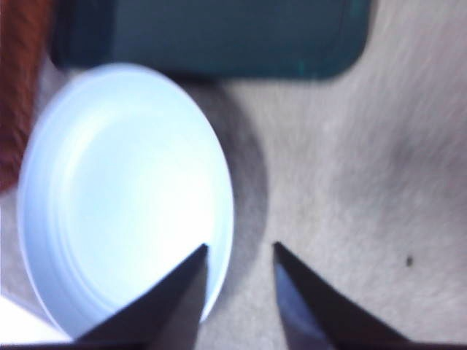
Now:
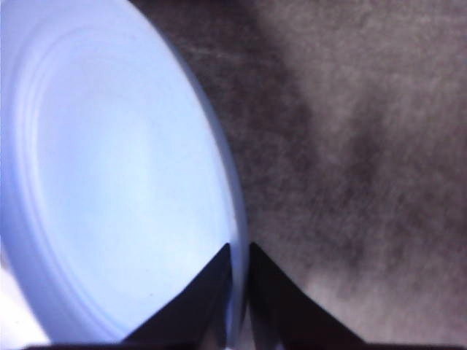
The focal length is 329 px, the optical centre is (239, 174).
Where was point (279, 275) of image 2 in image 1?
on the gripper
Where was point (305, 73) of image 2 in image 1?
[250, 120]
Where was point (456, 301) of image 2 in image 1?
[332, 233]
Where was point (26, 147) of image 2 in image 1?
[60, 179]
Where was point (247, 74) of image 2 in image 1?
[220, 122]
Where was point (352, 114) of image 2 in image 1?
[274, 139]
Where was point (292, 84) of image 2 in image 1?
[243, 126]
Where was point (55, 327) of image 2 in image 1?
[65, 318]
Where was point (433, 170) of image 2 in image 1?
[312, 164]
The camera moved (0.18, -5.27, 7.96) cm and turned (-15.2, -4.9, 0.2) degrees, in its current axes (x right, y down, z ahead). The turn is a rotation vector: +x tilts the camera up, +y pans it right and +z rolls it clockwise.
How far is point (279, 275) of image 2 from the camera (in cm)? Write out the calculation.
Match in image 1: it moves with the camera, so can't triangulate
Depth by eye ≈ 9.5 cm
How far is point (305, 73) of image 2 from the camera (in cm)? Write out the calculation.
Match in image 1: (250, 120)
Lens distortion: small
Without the rotation = (250, 120) rotated by (15.2, 4.9, -0.2) degrees = (280, 23)
Shift in y = 23 - 73 = -50 px
Pixels from centre = 23 - 174 = -151 px
Depth = (focal length × move down - pixels from centre × move ahead) / shift = (329 × (-5.27) - (-151) × 7.96) / (-50) = (-1733.83 - (-1201.96)) / (-50) = -531.87 / (-50) = 10.6 cm
